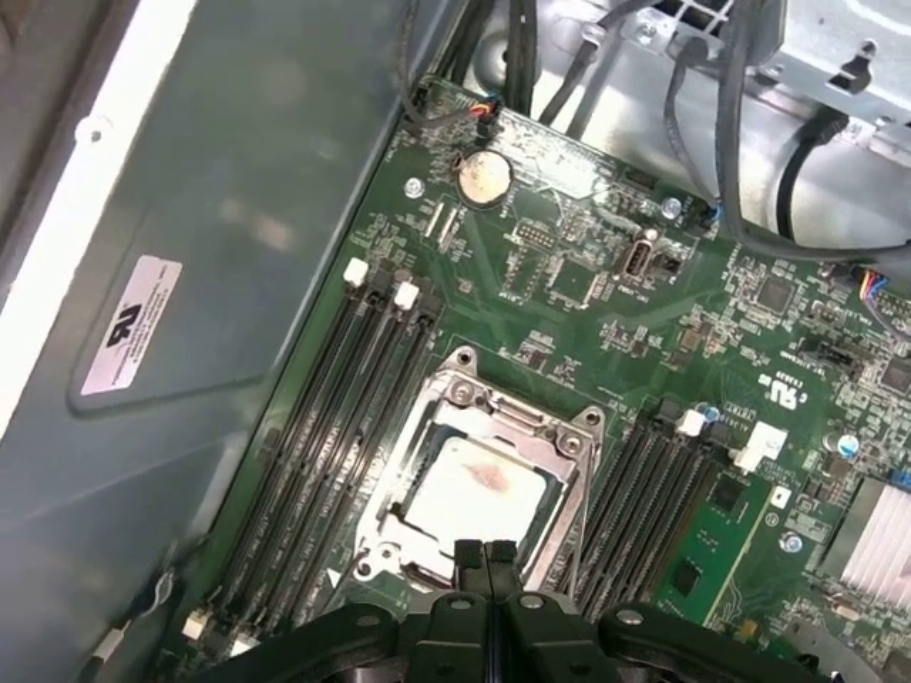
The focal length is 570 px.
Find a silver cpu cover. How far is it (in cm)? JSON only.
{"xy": [486, 466], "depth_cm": 21.6}
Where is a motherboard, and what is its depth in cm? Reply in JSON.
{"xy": [545, 362], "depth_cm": 22.2}
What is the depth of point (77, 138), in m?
0.074
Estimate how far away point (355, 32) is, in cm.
15.2
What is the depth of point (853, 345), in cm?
22.0
